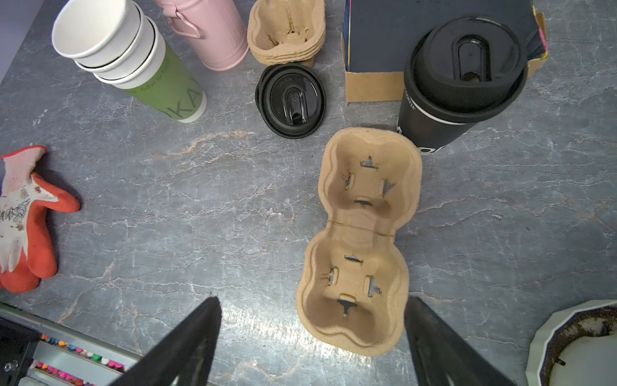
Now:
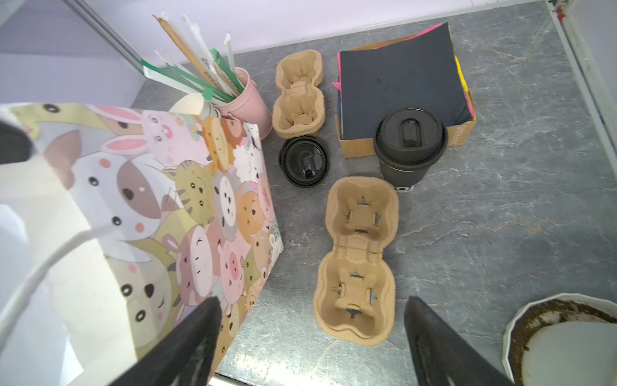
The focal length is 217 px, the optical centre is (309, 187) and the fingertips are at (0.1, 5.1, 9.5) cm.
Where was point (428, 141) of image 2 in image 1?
[501, 74]
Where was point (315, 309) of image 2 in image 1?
[298, 303]
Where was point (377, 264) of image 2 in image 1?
[385, 250]
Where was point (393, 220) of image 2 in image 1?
[413, 192]
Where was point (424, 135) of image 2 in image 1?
[495, 65]
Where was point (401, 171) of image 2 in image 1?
[441, 122]
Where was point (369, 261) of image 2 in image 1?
[376, 245]
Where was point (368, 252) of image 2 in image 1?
[375, 234]
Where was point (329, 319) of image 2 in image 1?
[317, 317]
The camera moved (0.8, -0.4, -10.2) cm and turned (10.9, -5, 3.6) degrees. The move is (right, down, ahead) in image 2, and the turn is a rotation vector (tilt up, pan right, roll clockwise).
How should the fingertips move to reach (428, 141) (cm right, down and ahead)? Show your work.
Match in image 1: (501, 74)
Lens distortion: small
Corrected for the turn = (501, 74) rotated by (-10.9, 5, -3.6) degrees = (513, 104)
Disparity in x = 513 - 428 = 85 px
Pixels from centre = 513 - 309 = 204 px
Depth = (focal length · move right - pixels from centre · move ahead) / disparity = (217 · 0.8 - 204 · (-10.2)) / 85 = (173.6 - (-2080.8)) / 85 = 2254.4 / 85 = 26.5 cm
Right of the camera ≈ 14.5 cm
Down from the camera ≈ -5.3 cm
Offset = (right, down, depth) - fingertips = (14.5, -5.3, 26.5) - (0.1, 5.1, 9.5) = (14.4, -10.4, 17.0) cm
Would closing now pinch that exact spot? no
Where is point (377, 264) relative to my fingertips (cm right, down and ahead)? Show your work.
Match in image 1: (385, 250)
Lens distortion: small
Corrected for the turn = (385, 250) rotated by (-10.9, 5, -3.6) degrees = (420, 295)
Disparity in x = 420 - 377 = 43 px
Pixels from centre = 420 - 309 = 111 px
Depth = (focal length · move right - pixels from centre · move ahead) / disparity = (217 · 0.8 - 111 · (-10.2)) / 43 = (173.6 - (-1132.2)) / 43 = 1305.8 / 43 = 30.4 cm
Right of the camera ≈ 9.5 cm
Down from the camera ≈ 10.1 cm
Offset = (right, down, depth) - fingertips = (9.5, 10.1, 30.4) - (0.1, 5.1, 9.5) = (9.4, 5.0, 20.9) cm
Would closing now pinch that exact spot? no
